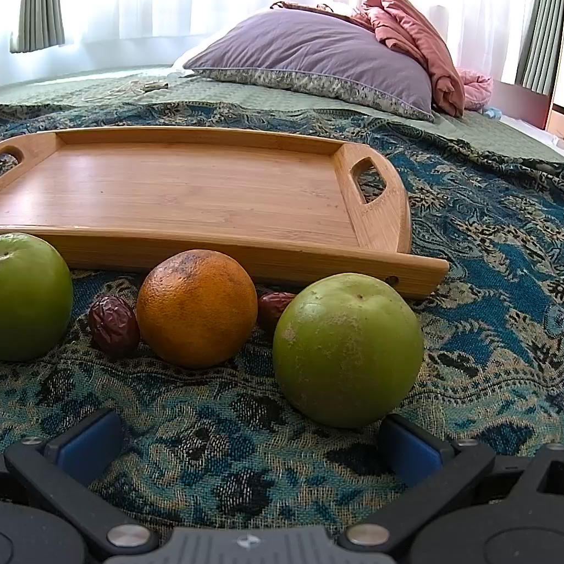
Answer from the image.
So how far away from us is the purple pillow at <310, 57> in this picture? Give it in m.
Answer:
Close to 0.862 metres.
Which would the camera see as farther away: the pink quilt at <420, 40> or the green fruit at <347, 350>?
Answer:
It's the pink quilt.
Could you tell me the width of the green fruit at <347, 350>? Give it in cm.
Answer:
Just about 5.5 centimetres.
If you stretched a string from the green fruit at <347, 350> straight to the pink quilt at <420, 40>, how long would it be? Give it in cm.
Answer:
It's about 114.9 centimetres.
